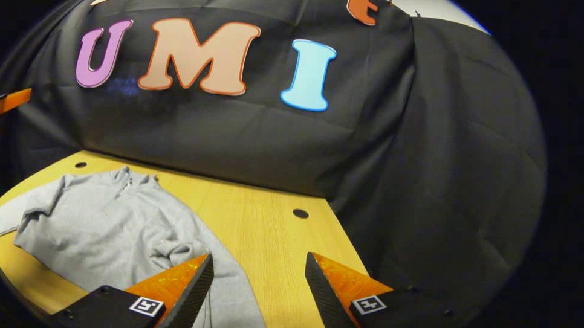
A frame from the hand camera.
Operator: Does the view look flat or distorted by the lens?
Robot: Distorted, like a wide-angle fisheye view
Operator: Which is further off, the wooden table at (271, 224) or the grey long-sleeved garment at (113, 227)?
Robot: the wooden table
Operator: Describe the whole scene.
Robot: A grey long-sleeved top lies on a pale wooden surface, with two orange and black gripper fingers reaching in from the bottom. Behind it hangs a dark cloth with colourful letters on it, including a purple U, an orange M and a blue I. Another reddish-orange letter is partly cut off at the top.
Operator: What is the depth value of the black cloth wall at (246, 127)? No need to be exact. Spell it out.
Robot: six hundred ten millimetres
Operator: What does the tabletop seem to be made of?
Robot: Light wood or wood laminate
